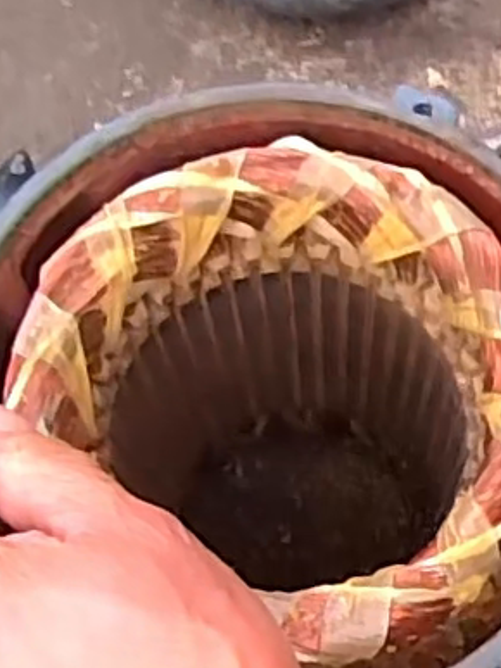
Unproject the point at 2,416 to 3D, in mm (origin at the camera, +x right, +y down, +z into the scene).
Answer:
(-61, 22, 259)

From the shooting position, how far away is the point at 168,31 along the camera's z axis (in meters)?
0.611

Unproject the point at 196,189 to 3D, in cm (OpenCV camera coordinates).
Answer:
(-1.5, -4.0, 30.4)

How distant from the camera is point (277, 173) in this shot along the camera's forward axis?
0.305m

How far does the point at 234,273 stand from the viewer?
1.099 feet

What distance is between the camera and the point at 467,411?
0.311 metres

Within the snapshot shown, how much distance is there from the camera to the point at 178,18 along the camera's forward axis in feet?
2.008

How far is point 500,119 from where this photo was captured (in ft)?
1.864

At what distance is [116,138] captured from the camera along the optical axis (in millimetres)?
312

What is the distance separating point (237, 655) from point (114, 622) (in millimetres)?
27

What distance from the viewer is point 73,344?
0.943 ft

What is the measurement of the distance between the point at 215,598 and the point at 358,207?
13.5cm

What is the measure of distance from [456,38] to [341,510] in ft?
0.920

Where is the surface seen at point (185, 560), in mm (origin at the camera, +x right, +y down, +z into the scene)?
(-15, 51, 224)

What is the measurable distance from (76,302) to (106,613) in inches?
4.43

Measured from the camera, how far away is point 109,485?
0.239m
